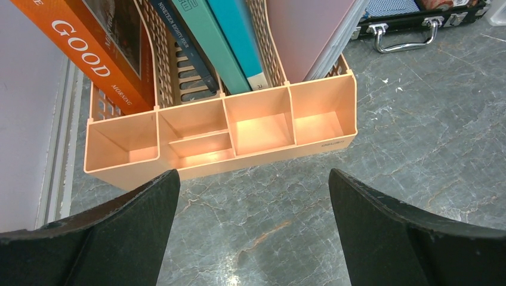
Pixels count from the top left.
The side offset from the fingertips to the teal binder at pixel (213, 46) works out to 4.0 cm to the left.
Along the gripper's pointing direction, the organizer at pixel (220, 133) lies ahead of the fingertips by 13.9 cm.
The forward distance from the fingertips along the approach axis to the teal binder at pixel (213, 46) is 15.2 cm.
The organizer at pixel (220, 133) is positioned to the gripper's left.
